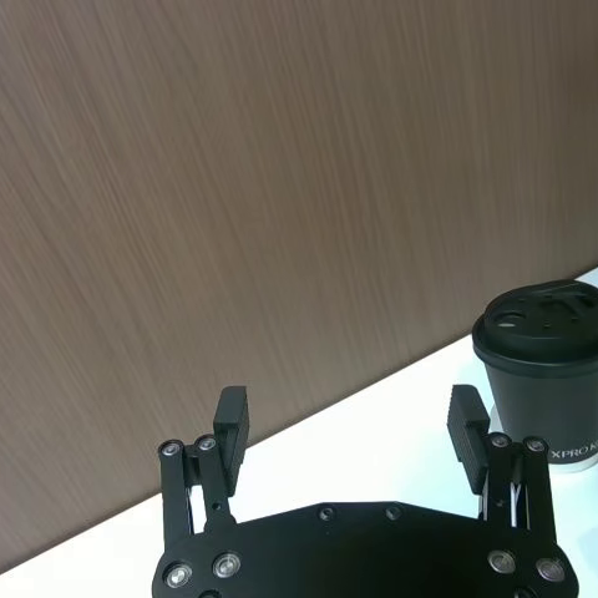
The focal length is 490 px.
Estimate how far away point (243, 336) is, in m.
0.398
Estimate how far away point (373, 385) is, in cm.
46.0
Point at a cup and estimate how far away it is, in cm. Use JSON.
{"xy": [550, 339], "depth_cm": 27.1}
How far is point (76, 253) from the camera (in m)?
0.329
